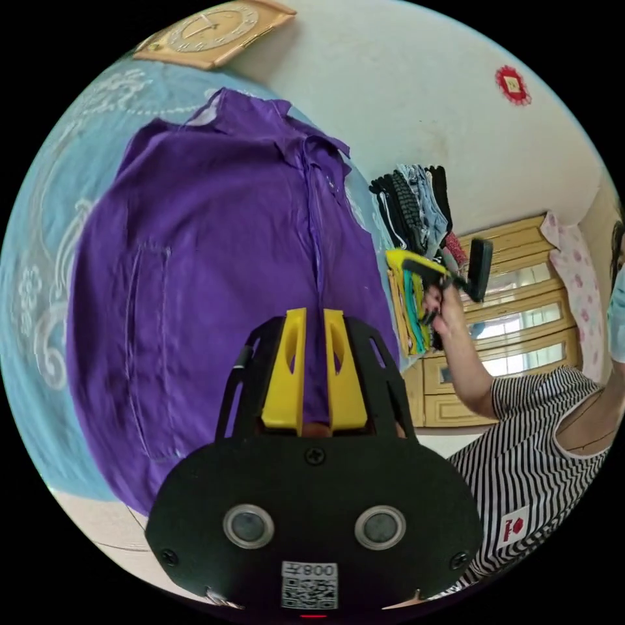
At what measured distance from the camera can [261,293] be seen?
23.3cm

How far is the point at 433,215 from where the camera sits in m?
0.708

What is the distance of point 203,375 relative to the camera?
165 mm

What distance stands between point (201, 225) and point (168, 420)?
0.726 feet

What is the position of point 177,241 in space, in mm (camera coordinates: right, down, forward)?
(-154, -86, 158)

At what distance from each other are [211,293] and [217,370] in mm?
85

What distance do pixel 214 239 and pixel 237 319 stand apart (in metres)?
0.105

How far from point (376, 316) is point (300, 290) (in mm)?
318

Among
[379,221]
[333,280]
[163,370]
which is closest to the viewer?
[163,370]

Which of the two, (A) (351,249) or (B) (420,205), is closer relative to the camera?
(A) (351,249)

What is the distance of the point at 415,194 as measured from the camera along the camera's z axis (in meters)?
0.755

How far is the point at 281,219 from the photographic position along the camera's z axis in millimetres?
286

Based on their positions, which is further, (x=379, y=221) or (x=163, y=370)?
(x=379, y=221)

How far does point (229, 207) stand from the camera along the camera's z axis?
21.1cm

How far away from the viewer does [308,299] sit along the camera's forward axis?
0.296 meters

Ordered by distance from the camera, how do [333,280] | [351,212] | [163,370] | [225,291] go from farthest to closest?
1. [351,212]
2. [333,280]
3. [225,291]
4. [163,370]

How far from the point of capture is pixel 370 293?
0.523 metres

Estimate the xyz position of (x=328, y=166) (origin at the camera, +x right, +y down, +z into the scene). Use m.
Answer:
(0.043, -0.498, 0.474)

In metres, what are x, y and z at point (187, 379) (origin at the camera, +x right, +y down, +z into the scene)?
(-0.130, 0.062, 0.152)

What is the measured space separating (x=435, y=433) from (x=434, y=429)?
96 millimetres

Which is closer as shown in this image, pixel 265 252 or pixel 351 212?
pixel 265 252

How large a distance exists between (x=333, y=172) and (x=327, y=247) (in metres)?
0.345

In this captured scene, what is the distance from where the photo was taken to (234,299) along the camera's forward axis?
0.203 meters
